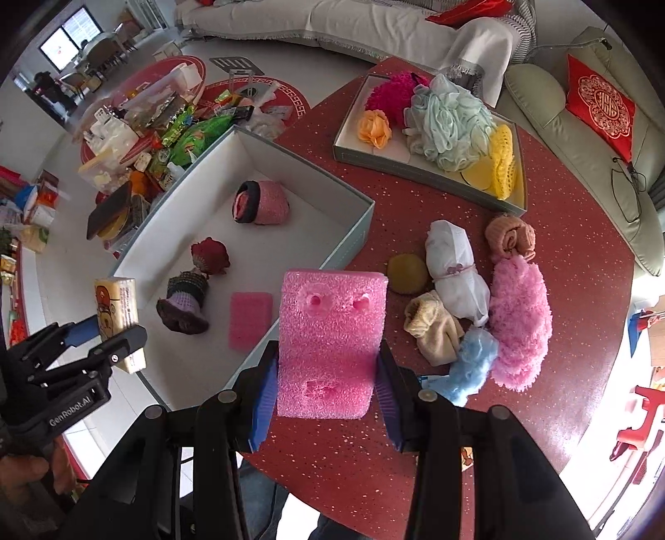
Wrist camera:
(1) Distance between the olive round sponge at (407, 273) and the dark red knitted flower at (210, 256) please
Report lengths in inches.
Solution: 9.3
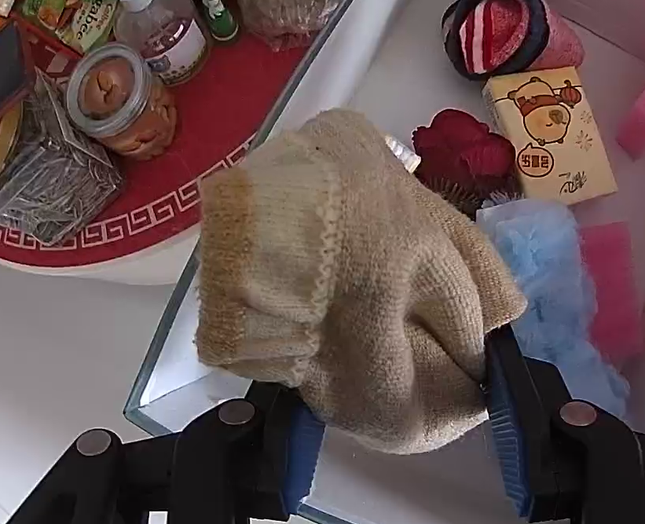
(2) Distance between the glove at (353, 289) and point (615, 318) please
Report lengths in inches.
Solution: 7.7
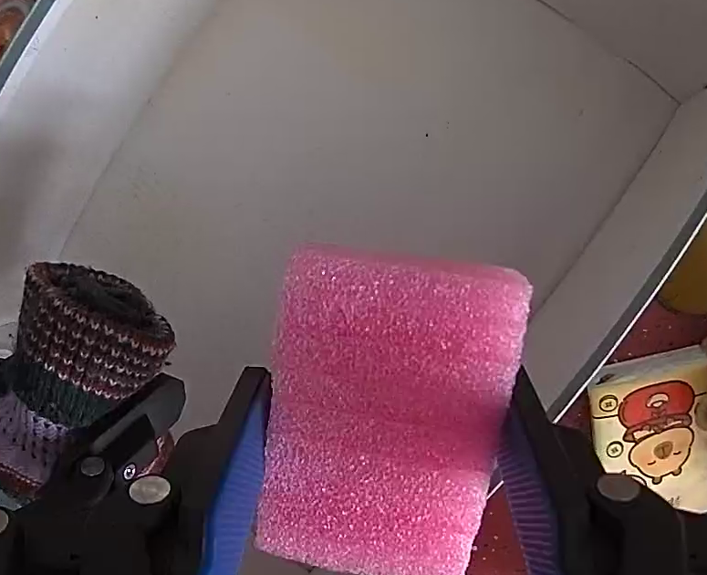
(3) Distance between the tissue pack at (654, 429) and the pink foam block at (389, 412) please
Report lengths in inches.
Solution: 5.8
